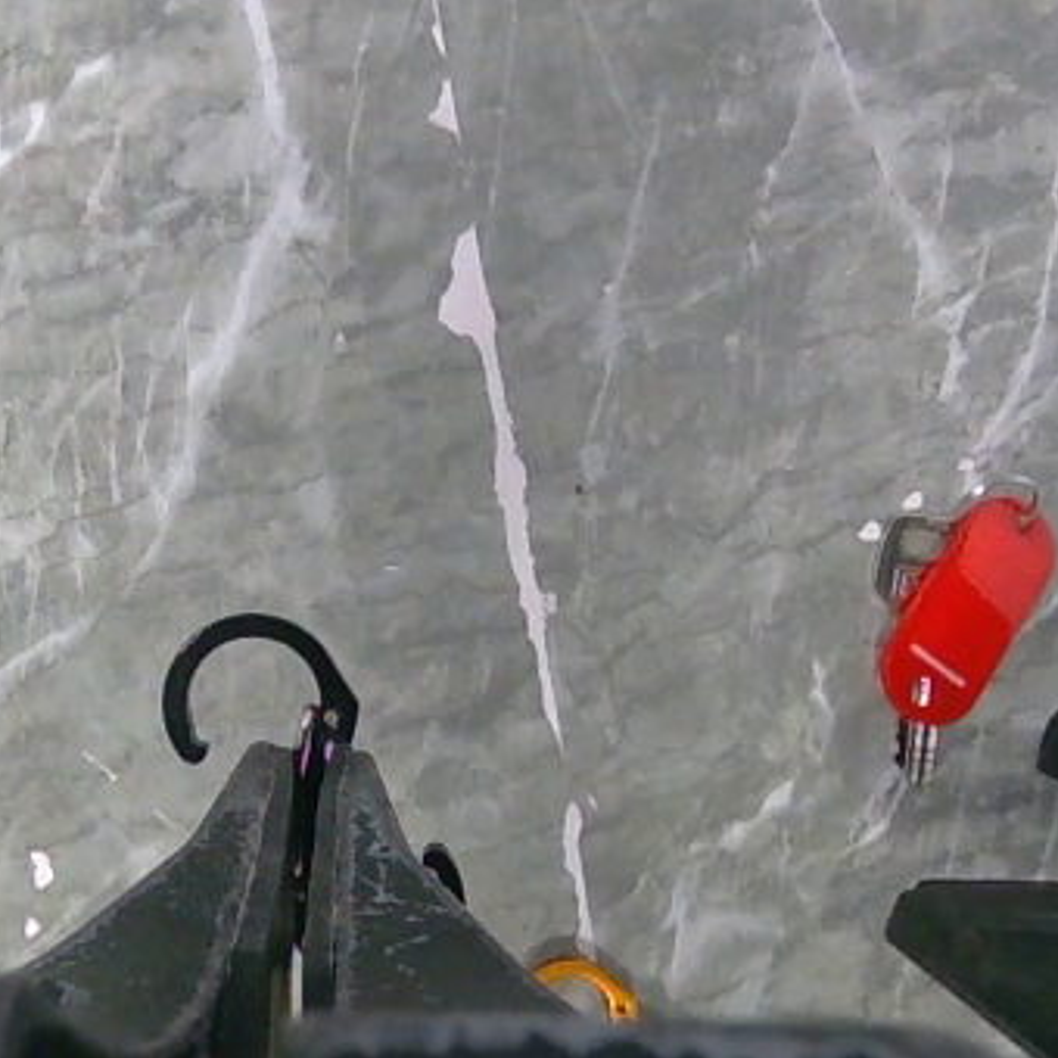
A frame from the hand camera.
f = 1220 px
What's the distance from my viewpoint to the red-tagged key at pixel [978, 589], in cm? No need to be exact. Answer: 23
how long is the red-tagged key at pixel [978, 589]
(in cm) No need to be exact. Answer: 5
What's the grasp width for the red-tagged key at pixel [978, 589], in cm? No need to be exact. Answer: 2
